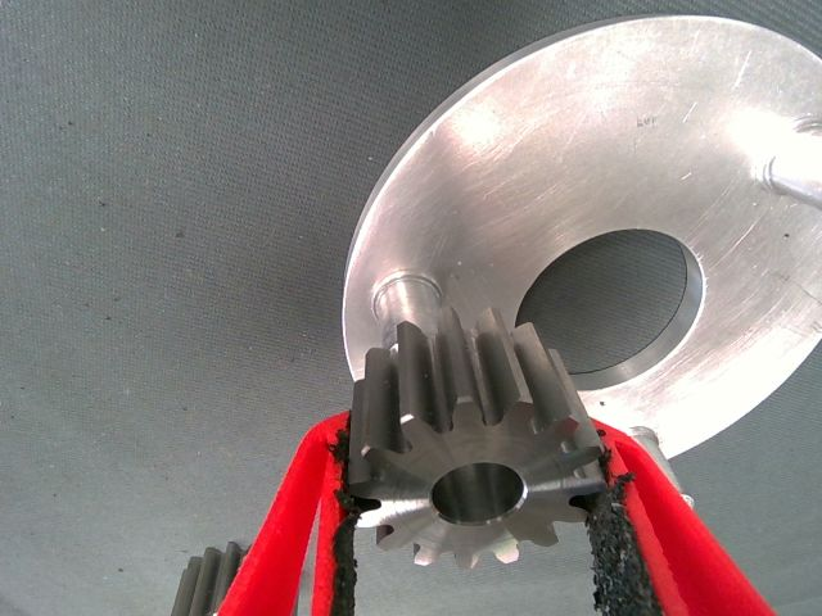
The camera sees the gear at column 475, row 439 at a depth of 0.07 metres.
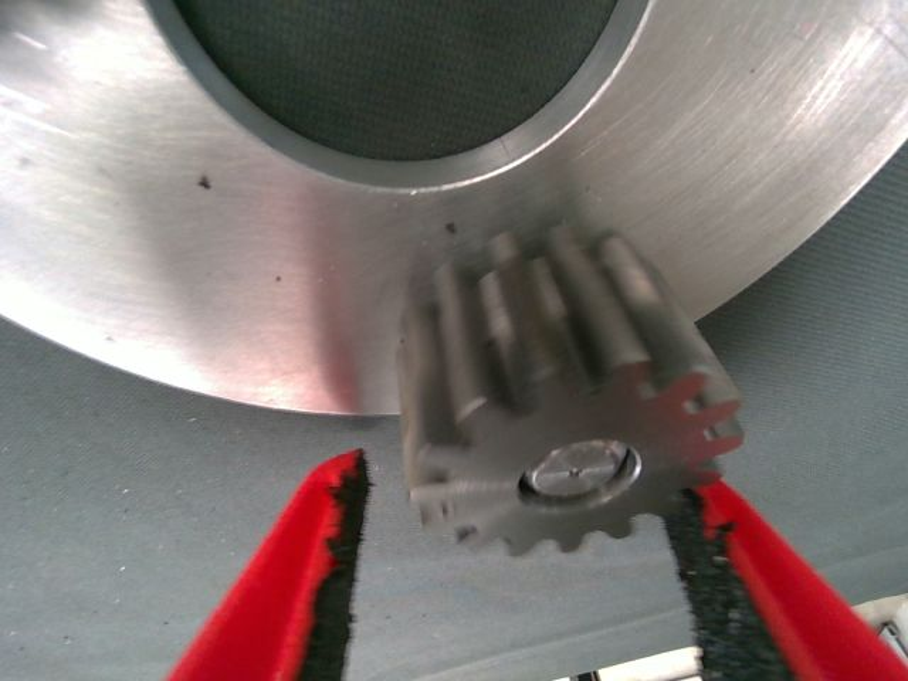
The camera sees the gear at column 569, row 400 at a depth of 0.06 metres.
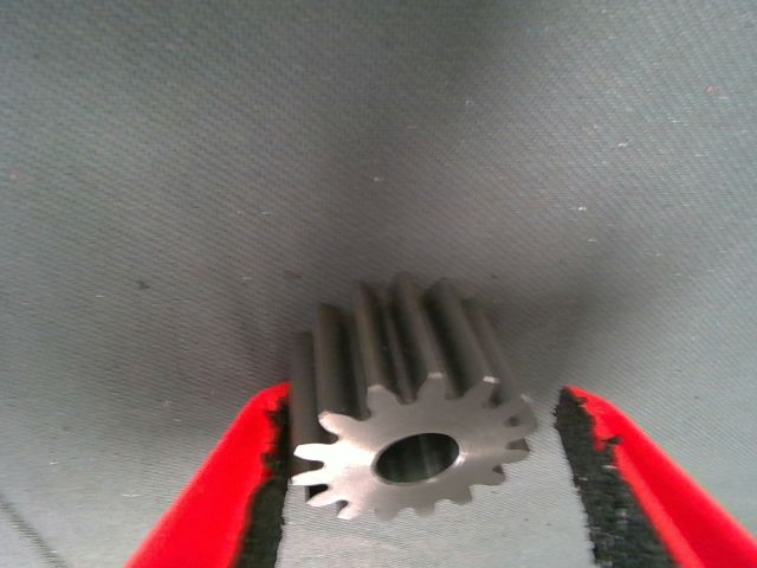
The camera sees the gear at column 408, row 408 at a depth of 0.07 metres.
